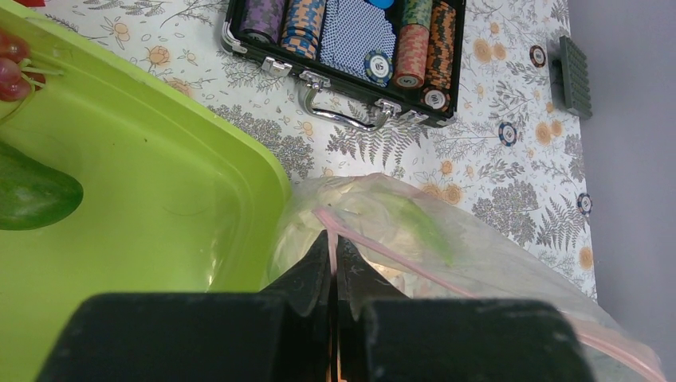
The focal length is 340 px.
Operator: camera to the chip located at (379, 68) distance pls
Measure in centimeters.
Robot: Roughly 41.2 cm.
Operator: camera to the dark green fruit located at (41, 192) distance pls
Measure in centimeters.
Robot: Roughly 25.2 cm.
Operator: how far the dark green fruit located at (41, 192) from the chip located at (379, 68)
Measure in centimeters.
Robot: Roughly 34.8 cm.
Operator: Grasp planning: width of the chip located at (379, 68) (centimeters)?
Robot: Roughly 4.0 cm.
